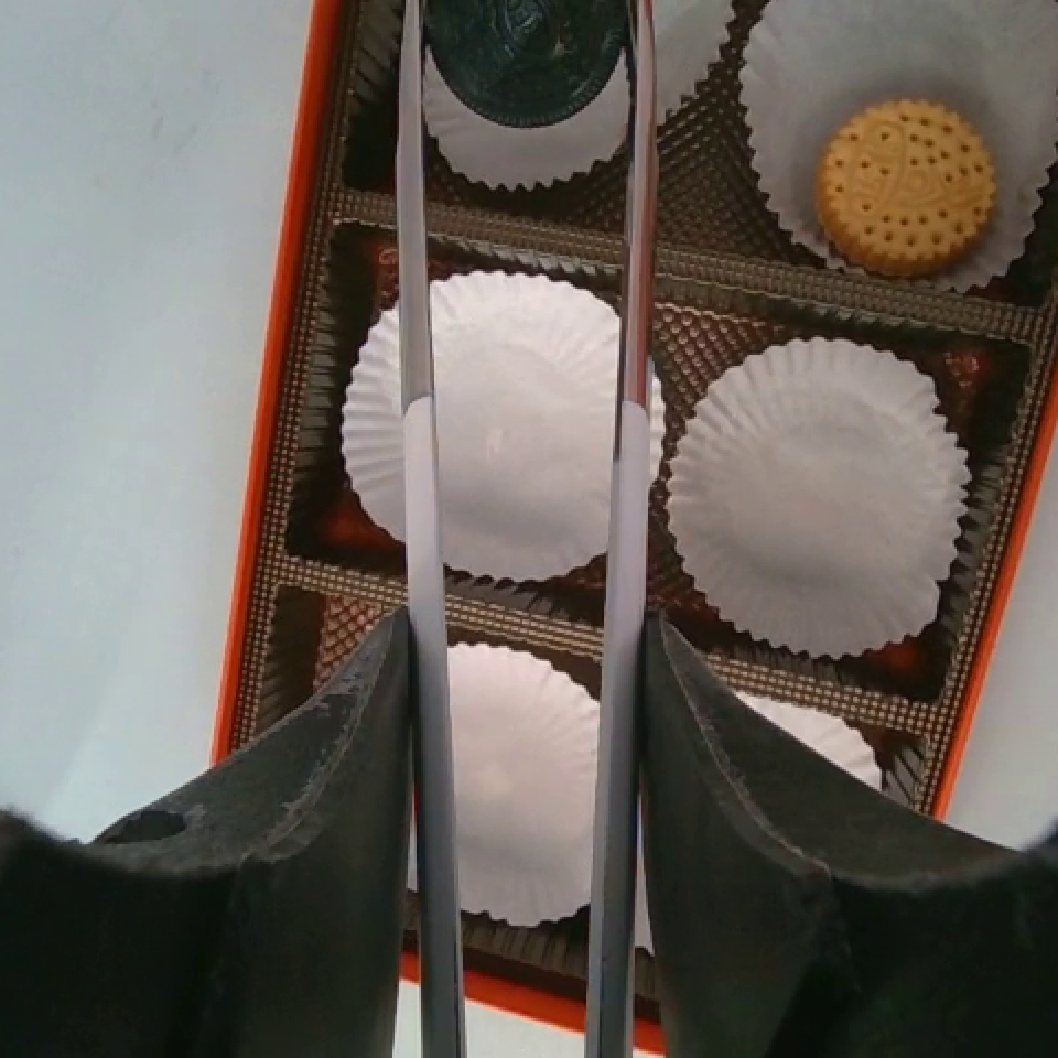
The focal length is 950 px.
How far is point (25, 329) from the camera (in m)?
0.327
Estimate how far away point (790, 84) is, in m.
0.257
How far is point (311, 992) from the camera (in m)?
0.071
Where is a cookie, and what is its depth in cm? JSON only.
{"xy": [907, 166], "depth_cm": 25.5}
